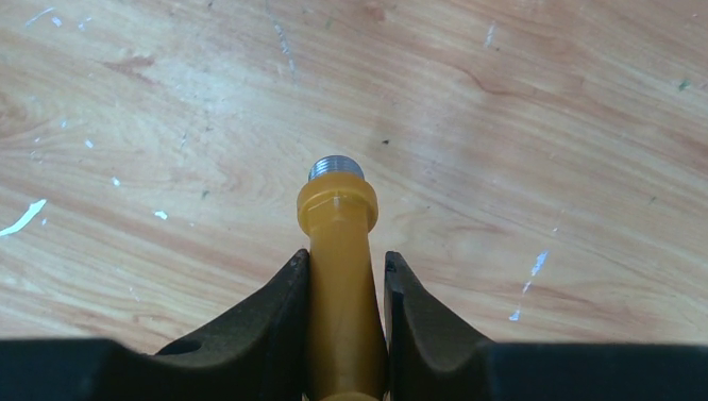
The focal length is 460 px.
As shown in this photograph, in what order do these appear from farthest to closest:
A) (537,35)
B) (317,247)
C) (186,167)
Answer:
(186,167), (537,35), (317,247)

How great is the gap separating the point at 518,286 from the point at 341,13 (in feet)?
0.520

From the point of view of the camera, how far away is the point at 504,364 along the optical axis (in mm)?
34

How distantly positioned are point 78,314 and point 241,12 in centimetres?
18.2

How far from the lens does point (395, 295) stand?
0.344ft

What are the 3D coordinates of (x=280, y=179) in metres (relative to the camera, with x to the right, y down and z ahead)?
(-0.035, -0.010, 0.222)

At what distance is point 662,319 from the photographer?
234 mm

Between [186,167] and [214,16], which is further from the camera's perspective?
[186,167]

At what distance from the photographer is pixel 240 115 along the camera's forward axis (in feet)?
0.704

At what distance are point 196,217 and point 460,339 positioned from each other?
0.181 metres

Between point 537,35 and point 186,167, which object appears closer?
point 537,35

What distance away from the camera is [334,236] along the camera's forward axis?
0.452 feet

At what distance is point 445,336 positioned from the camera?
8.0 cm

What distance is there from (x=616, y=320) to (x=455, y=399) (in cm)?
23.3

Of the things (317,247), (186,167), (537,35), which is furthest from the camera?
(186,167)

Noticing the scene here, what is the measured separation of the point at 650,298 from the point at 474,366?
0.799 ft

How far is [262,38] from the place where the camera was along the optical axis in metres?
0.204

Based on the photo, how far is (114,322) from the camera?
250 millimetres

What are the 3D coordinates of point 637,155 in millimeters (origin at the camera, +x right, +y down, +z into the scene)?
(134, -21, 210)

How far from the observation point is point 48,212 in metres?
0.233

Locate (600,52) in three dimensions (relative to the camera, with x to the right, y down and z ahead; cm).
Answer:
(10.9, -6.6, 19.8)

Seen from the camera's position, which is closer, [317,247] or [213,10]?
[317,247]

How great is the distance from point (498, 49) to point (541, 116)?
0.121 feet
